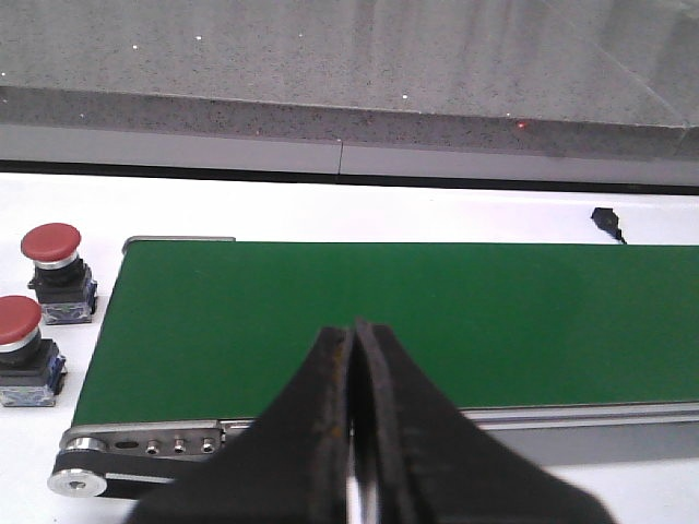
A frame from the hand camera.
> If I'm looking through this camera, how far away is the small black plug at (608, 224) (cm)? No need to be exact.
58 cm.
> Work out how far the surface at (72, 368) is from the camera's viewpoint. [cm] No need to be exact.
About 39 cm.
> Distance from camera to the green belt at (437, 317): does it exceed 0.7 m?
nope
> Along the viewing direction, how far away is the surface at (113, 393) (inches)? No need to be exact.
Its depth is about 12 in.
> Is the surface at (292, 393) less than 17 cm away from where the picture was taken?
yep
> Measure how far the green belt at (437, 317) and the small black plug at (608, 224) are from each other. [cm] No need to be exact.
Just about 31 cm.
